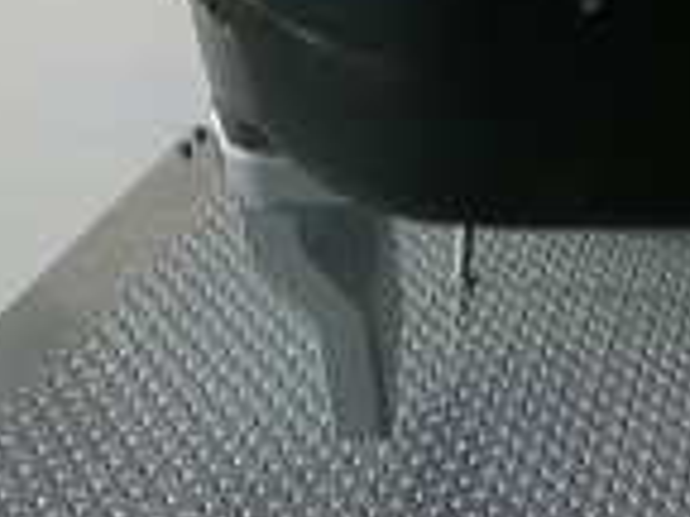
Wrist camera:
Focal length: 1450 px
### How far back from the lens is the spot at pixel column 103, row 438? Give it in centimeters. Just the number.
80.0

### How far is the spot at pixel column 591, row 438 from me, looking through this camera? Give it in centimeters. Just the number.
80.3

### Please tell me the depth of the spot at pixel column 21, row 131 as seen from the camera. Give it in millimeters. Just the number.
1769

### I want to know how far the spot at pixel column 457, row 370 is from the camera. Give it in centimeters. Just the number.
86.3

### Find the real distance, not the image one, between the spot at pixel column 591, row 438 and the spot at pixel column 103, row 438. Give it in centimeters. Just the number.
26.6

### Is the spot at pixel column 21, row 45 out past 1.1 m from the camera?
Yes

